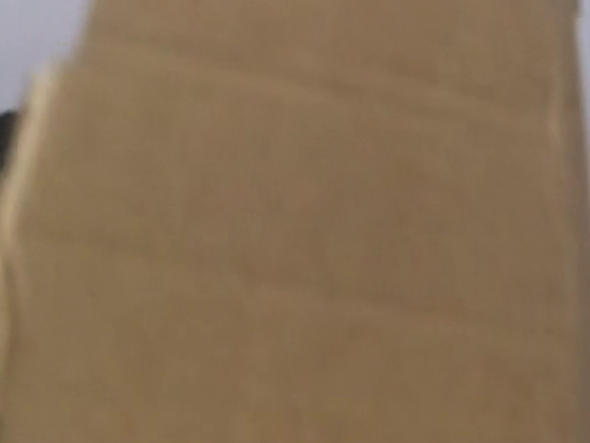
Going straight from the surface at (422, 429) to the surface at (527, 433) covers 1.0 cm.
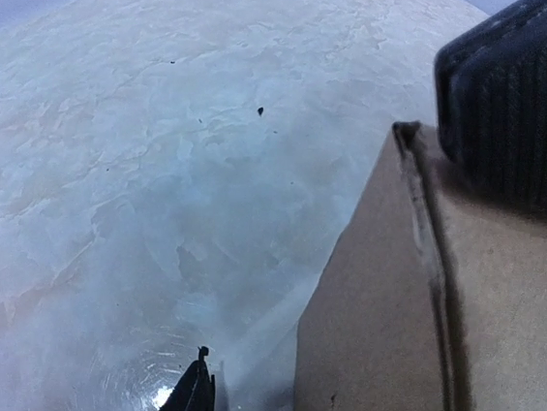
Going straight from the surface at (180, 1) to the surface at (132, 321) covers 28.5 cm.
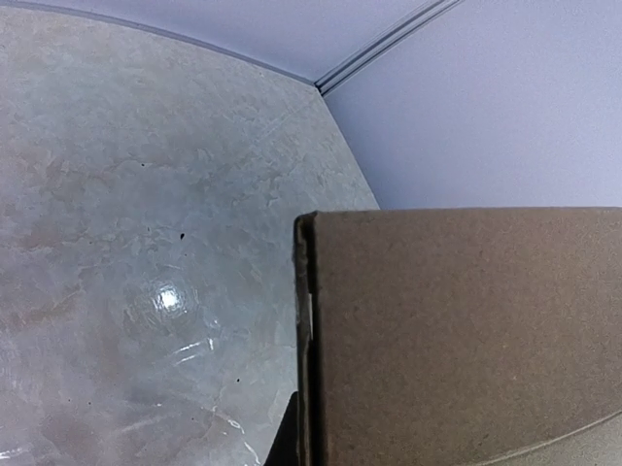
Going straight from the surface at (40, 274) to the surface at (281, 162) covers 34.4 cm.
